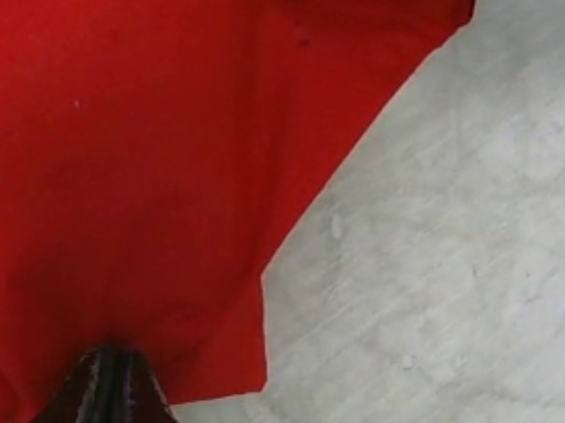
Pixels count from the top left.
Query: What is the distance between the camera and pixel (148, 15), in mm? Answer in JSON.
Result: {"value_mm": 139}
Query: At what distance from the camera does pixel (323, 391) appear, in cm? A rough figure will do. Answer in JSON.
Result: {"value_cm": 17}
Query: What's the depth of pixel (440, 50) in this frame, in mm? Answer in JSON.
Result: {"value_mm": 179}
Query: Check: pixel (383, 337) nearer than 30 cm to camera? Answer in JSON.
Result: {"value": true}
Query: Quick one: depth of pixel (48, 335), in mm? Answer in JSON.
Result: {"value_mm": 139}
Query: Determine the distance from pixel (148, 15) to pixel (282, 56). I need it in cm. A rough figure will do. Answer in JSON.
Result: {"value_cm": 3}
